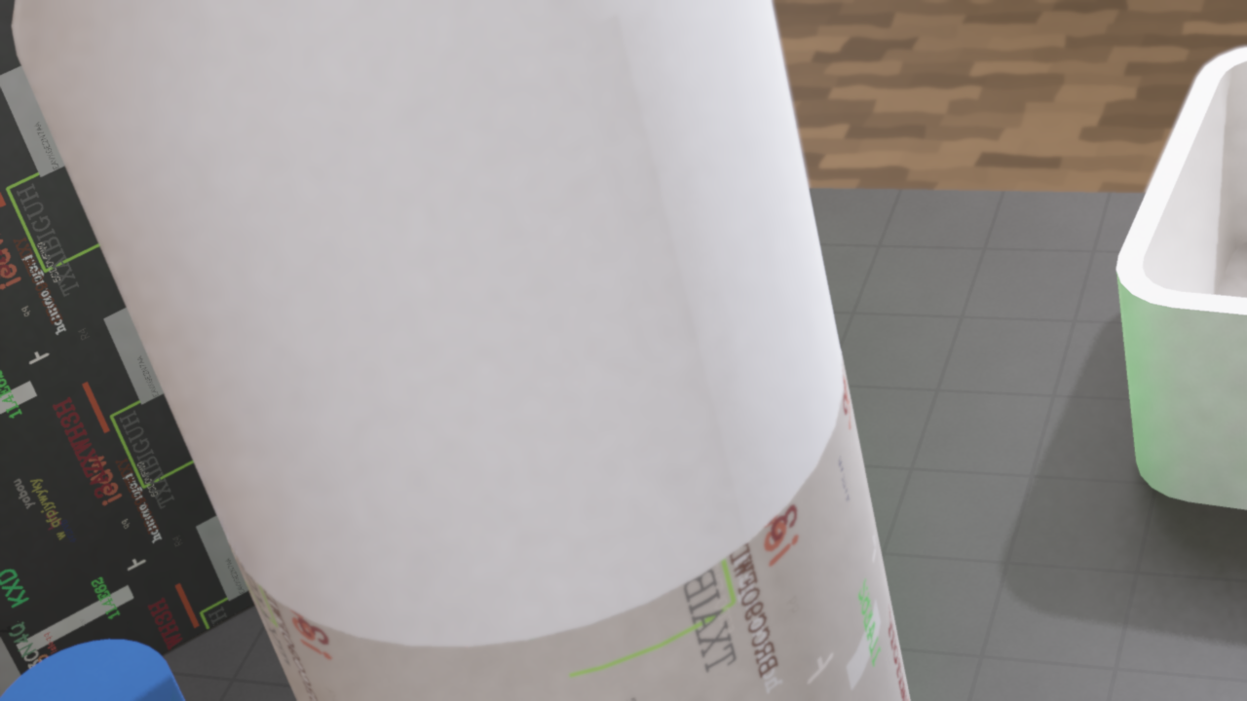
Find the depth of the spot at column 240, row 152. Round it.

24 cm

From the camera's point of view, is the spot at column 46, row 19 more than 20 cm away? Yes or no?

Yes

What's the distance from my viewpoint to the spot at column 846, row 529? Round it.

31 cm

distance camera the spot at column 722, row 91
Round it.

26 cm

The spot at column 405, row 294: less than 10 cm from camera? Yes or no?

No

What is the depth value of the spot at column 909, row 636? Round it.

49 cm

